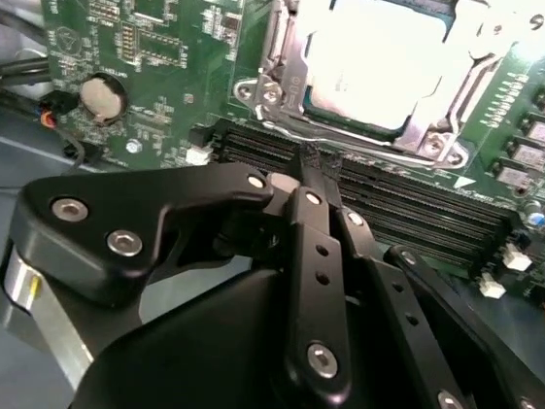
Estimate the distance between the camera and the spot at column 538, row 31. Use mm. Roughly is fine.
126

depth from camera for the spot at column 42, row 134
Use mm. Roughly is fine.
218

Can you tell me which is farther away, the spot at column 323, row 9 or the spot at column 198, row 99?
spot at column 198, row 99

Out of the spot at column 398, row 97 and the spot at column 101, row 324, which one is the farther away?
spot at column 398, row 97

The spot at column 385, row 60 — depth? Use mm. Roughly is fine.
138

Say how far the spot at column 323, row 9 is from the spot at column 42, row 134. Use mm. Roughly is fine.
173

